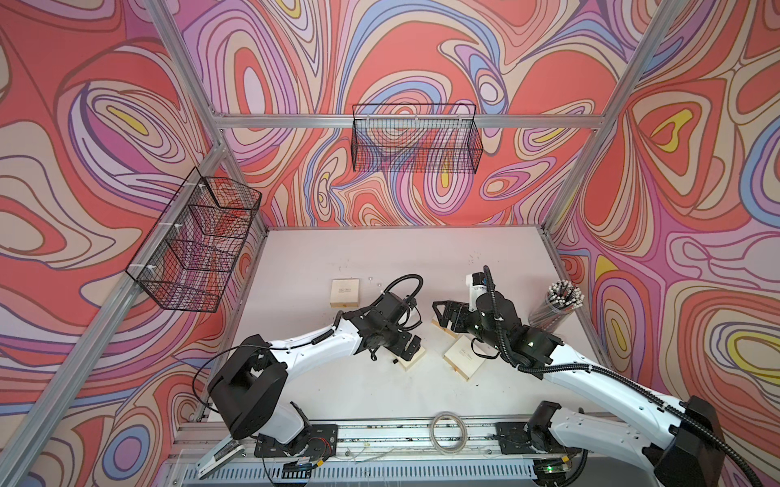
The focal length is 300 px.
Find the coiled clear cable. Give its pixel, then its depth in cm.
(459, 419), 76.2 cm
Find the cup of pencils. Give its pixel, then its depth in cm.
(560, 299), 80.6 cm
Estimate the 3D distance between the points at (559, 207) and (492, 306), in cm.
83.2
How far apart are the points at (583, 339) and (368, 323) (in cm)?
72.1
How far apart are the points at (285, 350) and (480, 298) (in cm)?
38.2
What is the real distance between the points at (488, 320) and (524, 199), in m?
0.760
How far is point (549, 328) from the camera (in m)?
0.908
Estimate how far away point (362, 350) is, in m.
0.625
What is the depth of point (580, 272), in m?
1.054
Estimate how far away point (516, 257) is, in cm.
113.7
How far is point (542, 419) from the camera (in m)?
0.655
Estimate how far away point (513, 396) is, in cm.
82.3
